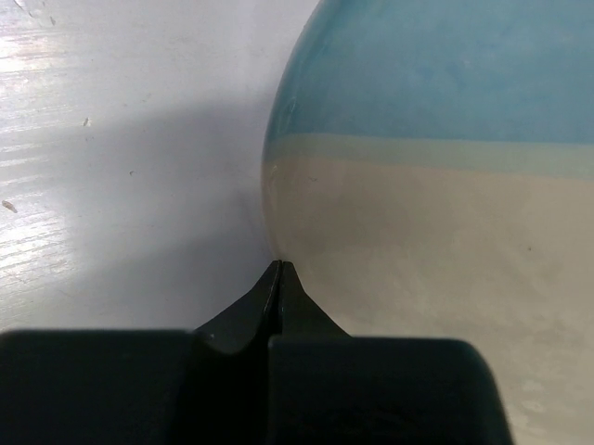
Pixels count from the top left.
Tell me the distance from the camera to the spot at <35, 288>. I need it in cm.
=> 11.7
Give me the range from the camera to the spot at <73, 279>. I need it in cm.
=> 12.1
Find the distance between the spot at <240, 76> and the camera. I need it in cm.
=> 12.9
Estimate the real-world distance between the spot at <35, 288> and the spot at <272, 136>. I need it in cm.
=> 9.6
